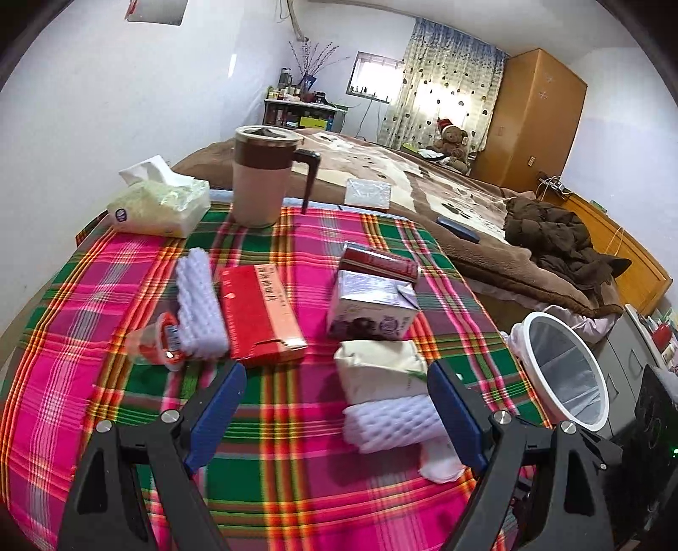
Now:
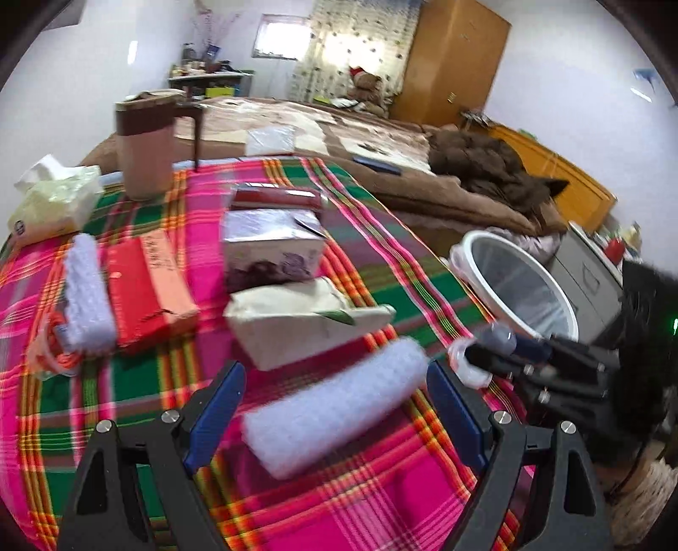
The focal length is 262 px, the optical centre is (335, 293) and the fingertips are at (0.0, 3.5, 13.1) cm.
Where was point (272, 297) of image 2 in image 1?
[370, 350]
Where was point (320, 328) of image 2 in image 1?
[404, 381]
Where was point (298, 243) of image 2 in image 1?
[398, 310]
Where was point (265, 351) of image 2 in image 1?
[359, 391]
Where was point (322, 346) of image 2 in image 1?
[403, 396]
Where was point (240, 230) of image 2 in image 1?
[354, 290]
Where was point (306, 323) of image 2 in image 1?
[395, 376]
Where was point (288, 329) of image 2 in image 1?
[381, 378]
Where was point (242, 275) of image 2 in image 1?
[346, 325]
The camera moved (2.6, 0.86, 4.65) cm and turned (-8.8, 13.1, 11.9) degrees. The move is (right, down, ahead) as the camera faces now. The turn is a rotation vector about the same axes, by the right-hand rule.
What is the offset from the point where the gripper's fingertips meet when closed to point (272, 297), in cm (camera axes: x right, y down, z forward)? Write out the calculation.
In image 1: (370, 350)
Lens distortion: small
Without the rotation = (370, 350) rotated by (8.8, -13.1, -11.9) degrees = (317, 307)
Disparity in x = 317 - 272 = 45 px
Pixels from centre = 317 - 335 = -18 px
Depth = (focal length * move right - pixels from centre * move ahead) / disparity = (262 * 2.6 - (-18) * 4.65) / 45 = (681.2 - (-83.7)) / 45 = 764.9 / 45 = 17.0 cm
Right of the camera = (x - centre x) * depth / focal length = (272 - 335) * 17.0 / 262 = -4.1 cm
Down from the camera = (y - centre y) * depth / focal length = (297 - 293) * 17.0 / 262 = 0.3 cm
Offset = (right, down, depth) - fingertips = (-4.1, 0.3, 17.0) - (0.0, 3.5, 13.1) = (-4.1, -3.2, 3.9) cm
Between the fingers? no
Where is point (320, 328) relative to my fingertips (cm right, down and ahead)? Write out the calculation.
In image 1: (404, 381)
Lens distortion: too large to triangulate
Depth: about 13.7 cm
Right of the camera = (x - centre x) * depth / focal length = (320 - 335) * 13.7 / 262 = -0.8 cm
Down from the camera = (y - centre y) * depth / focal length = (328 - 293) * 13.7 / 262 = 1.8 cm
Offset = (right, down, depth) - fingertips = (-0.8, 1.8, 13.7) - (0.0, 3.5, 13.1) = (-0.8, -1.7, 0.6) cm
Between the fingers? maybe
